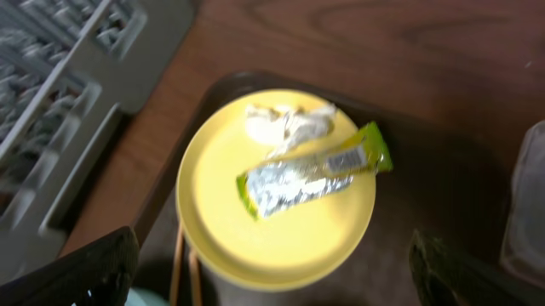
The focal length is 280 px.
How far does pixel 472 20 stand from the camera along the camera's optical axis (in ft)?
0.968

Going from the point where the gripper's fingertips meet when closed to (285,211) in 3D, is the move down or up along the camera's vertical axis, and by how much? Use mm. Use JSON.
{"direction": "down", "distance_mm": 21}

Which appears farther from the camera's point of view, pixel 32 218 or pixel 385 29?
pixel 385 29

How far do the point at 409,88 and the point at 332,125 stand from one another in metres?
0.097

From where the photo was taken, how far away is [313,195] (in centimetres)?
24.3

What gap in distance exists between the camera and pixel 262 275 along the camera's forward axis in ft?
0.788

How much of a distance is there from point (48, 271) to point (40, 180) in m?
0.257

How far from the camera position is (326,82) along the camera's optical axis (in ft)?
0.995

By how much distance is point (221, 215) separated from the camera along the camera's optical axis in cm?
26.9

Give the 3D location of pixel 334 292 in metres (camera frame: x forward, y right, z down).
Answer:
(0.236, 0.055, 0.121)

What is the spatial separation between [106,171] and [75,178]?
34 millimetres

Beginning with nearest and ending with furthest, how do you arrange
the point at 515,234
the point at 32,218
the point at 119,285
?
the point at 119,285 → the point at 515,234 → the point at 32,218

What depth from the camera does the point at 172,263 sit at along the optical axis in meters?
0.268

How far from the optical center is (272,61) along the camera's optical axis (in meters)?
0.326

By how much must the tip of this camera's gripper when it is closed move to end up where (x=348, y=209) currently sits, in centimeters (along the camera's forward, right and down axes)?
(15.1, 7.0, 1.7)

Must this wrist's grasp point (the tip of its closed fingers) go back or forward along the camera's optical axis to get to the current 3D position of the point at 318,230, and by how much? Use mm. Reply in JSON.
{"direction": "forward", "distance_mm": 154}

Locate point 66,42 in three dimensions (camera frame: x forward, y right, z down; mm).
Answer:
(390, -290, -157)

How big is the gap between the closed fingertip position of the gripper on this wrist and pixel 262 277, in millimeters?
163

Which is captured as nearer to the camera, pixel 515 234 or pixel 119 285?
pixel 119 285

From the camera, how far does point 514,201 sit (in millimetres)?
230

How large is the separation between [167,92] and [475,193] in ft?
1.124

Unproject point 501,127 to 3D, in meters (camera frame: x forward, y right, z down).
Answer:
(0.254, 0.215, -0.022)

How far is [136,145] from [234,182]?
0.444 ft

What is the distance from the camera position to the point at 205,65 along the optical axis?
1.129ft

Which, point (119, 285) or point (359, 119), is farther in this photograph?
point (359, 119)

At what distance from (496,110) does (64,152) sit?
16.53 inches

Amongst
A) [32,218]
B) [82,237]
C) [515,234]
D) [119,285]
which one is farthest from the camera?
[82,237]
